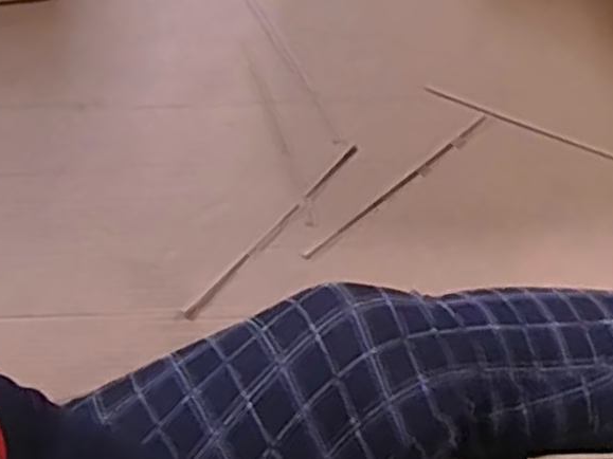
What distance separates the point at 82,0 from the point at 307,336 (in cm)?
54.2

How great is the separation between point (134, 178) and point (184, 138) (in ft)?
0.220

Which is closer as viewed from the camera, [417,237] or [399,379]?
[399,379]

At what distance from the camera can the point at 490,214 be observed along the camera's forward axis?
0.757 metres

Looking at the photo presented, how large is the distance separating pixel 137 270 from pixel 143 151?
0.426 ft

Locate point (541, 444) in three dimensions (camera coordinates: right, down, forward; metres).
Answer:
(0.171, 0.157, 0.586)

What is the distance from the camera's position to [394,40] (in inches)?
34.08

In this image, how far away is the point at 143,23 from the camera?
0.861m

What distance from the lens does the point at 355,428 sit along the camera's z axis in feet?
1.697

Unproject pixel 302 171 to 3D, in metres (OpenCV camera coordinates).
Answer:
(-0.004, -0.057, 0.788)

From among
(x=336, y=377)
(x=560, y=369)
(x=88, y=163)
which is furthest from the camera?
(x=88, y=163)

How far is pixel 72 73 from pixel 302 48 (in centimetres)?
24.7

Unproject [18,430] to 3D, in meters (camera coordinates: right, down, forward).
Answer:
(-0.152, 0.107, 0.415)

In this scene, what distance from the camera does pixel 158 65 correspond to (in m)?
0.843

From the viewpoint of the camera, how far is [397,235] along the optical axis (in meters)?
0.751

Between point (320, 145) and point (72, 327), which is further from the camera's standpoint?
point (320, 145)

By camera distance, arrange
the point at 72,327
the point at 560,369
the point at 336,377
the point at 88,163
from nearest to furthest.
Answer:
the point at 336,377 → the point at 560,369 → the point at 72,327 → the point at 88,163

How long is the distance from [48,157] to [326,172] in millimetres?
281

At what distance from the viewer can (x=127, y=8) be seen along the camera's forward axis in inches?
34.25

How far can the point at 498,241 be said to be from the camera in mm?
744

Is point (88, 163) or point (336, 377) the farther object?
point (88, 163)

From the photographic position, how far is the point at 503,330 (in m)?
0.576

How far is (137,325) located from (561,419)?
0.360 meters
